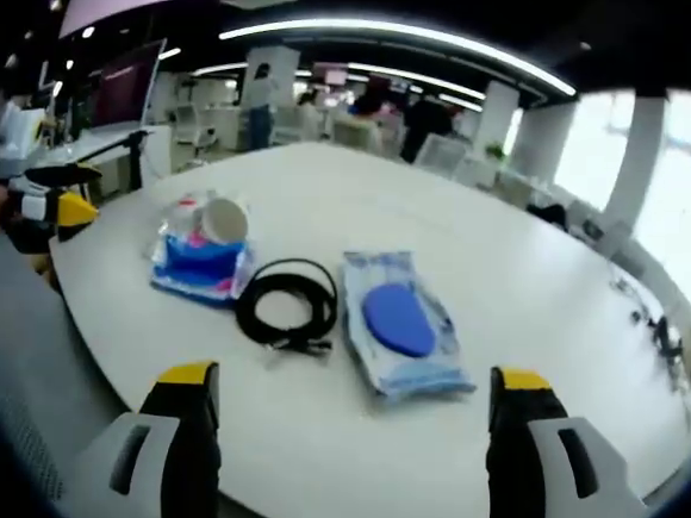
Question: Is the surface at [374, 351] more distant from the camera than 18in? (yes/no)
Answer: No

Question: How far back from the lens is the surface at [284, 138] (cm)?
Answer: 282.2cm

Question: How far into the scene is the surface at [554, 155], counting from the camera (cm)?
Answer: 306.7cm

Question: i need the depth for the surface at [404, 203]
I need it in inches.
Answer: 24.7in

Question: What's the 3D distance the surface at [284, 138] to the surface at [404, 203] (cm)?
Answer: 273.5cm

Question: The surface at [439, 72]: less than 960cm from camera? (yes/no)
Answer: Yes

